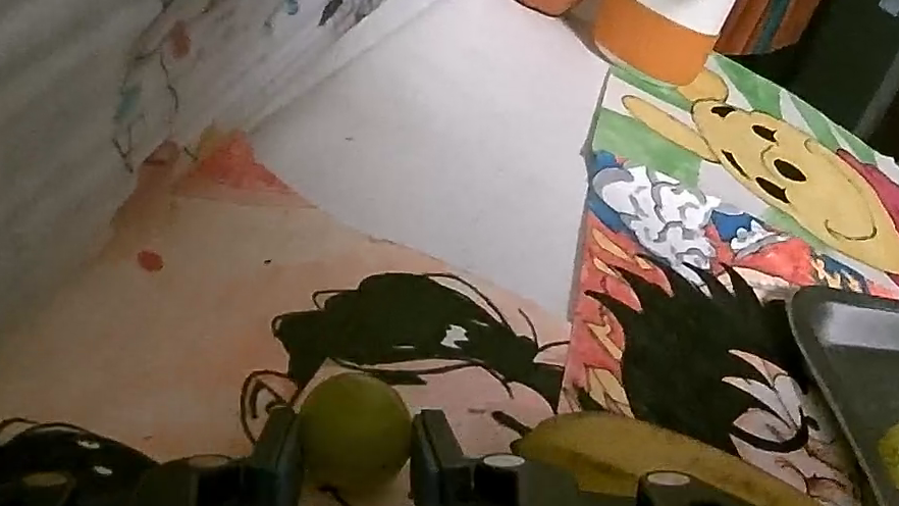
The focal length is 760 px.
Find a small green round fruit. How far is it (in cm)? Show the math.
Location: (356, 422)
Opposite edges: (349, 371), (362, 490)
Apparent size = √((362 − 349)² + (490 − 371)²) = 120 px
True size ≈ 2.6 cm
Depth = focal length × true size / apparent size = 760 × 2.6 / 120 = 16.5 cm
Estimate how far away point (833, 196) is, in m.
0.405
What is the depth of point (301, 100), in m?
0.288
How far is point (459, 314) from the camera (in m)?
0.227
